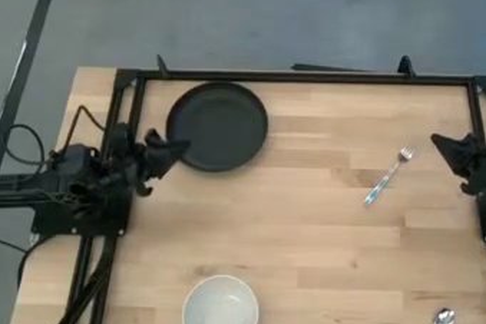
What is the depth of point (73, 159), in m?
0.780
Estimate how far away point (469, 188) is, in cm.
78.9
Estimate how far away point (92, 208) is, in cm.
91.7
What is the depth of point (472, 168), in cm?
81.8
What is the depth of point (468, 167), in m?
0.830
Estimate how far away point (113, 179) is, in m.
0.846
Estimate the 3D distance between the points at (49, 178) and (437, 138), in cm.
74.0
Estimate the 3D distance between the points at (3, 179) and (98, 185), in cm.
19.3
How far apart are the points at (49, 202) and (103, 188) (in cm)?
16.1
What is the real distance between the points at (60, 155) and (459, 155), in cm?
71.4
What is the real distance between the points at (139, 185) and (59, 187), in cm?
19.3
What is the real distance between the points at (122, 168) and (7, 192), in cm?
23.1
